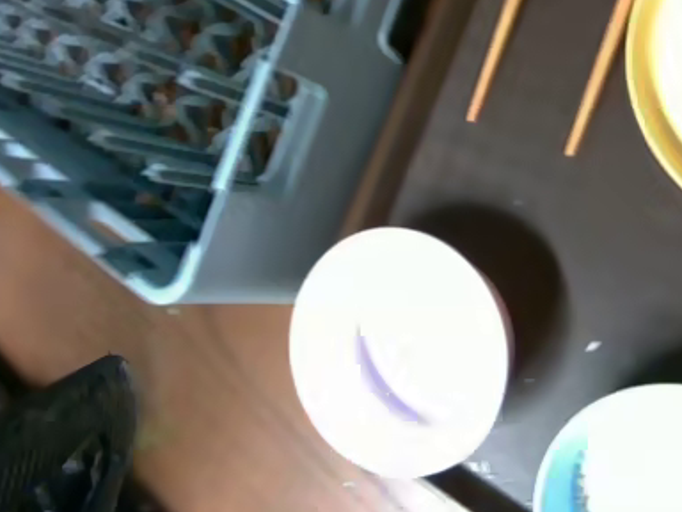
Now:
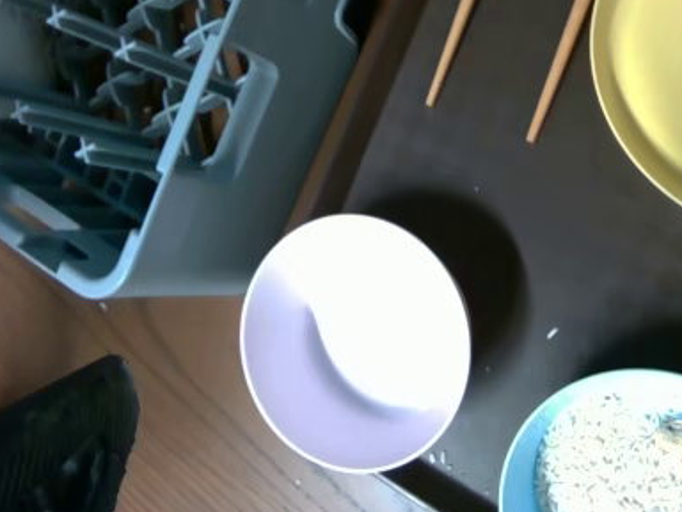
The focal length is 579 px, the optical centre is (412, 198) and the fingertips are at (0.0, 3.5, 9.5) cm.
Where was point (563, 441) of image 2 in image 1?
[600, 452]
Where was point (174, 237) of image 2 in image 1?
[232, 248]
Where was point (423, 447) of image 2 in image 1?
[464, 454]
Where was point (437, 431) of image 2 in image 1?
[478, 438]
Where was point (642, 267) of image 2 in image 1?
out of view
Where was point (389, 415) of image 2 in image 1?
[432, 422]
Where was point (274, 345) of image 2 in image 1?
[321, 353]
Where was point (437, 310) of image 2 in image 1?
[476, 322]
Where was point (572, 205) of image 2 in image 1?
[613, 219]
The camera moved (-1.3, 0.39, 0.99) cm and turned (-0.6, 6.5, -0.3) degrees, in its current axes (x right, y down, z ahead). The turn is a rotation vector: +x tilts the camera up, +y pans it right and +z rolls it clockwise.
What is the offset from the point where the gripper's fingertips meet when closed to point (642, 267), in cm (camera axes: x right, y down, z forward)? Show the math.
Same point in image 1: out of view, so can't triangulate
Depth by eye: about 27.1 cm
Right of the camera = (x - centre x) * depth / focal length = (642 - 412) * 27.1 / 579 = 10.8 cm
Down from the camera = (y - centre y) * depth / focal length = (267 - 198) * 27.1 / 579 = 3.2 cm
Offset = (right, down, depth) - fingertips = (10.8, 3.2, 27.1) - (0.0, 3.5, 9.5) = (10.8, -0.3, 17.6) cm
Is that point where the fingertips would close? no
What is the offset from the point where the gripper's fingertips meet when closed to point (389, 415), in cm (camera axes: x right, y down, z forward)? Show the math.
Same point in image 1: (432, 422)
Lens distortion: small
With the camera's turn undone = (432, 422) rotated by (0.6, -6.5, 0.3) degrees = (365, 416)
Parallax in x = 365 - 389 = -24 px
Pixels from centre = 365 - 412 = -47 px
Depth = (focal length * move right - pixels from centre * move ahead) / parallax = (579 * (-1.3) - (-47) * 0.99) / (-24) = (-752.7 - (-46.53)) / (-24) = -706.17 / (-24) = 29.4 cm
Right of the camera = (x - centre x) * depth / focal length = (389 - 412) * 29.4 / 579 = -1.2 cm
Down from the camera = (y - centre y) * depth / focal length = (415 - 198) * 29.4 / 579 = 11.0 cm
Offset = (right, down, depth) - fingertips = (-1.2, 11.0, 29.4) - (0.0, 3.5, 9.5) = (-1.2, 7.5, 19.9) cm
Is that point where the fingertips would close? no
